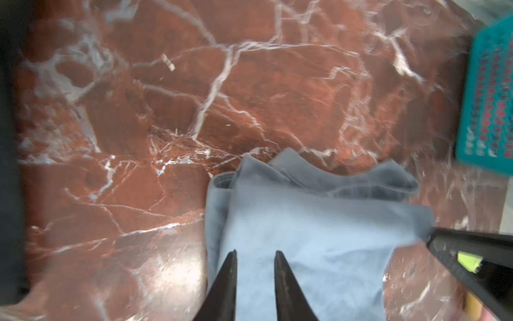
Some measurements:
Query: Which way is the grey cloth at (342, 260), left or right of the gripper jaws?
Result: right
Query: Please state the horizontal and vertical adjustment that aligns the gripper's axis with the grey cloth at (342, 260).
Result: 10.3 centimetres right and 10.2 centimetres down
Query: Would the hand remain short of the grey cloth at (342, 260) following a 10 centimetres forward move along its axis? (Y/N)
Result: N
